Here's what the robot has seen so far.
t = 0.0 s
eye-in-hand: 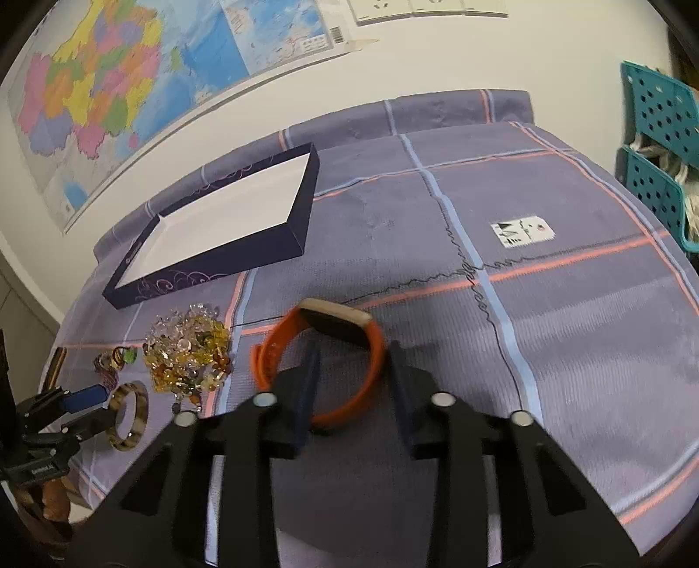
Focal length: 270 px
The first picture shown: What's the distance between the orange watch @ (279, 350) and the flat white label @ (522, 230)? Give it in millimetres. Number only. 176
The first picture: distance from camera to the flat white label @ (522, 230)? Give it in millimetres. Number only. 157
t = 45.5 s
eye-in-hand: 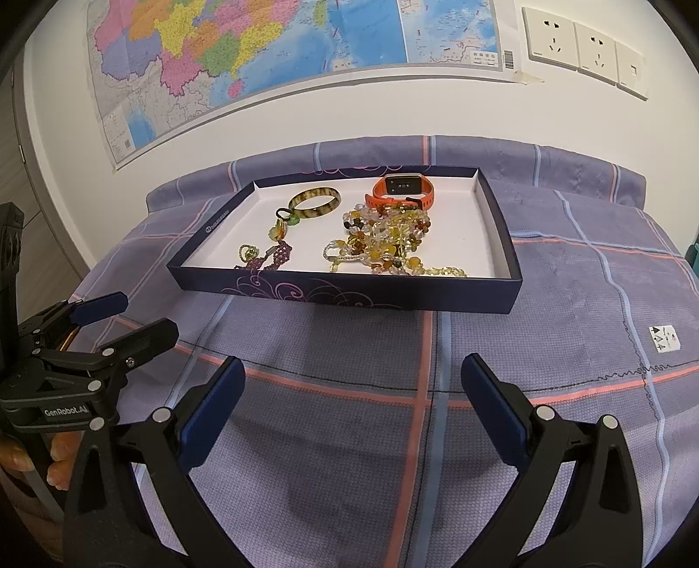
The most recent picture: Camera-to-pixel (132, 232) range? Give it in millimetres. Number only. 406
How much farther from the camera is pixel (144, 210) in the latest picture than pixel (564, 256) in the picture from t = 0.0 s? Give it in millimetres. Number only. 458
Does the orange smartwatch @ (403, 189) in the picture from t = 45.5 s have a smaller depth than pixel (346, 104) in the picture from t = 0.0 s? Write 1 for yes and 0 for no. 1
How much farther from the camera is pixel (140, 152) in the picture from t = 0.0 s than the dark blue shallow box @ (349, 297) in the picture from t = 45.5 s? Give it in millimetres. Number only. 185
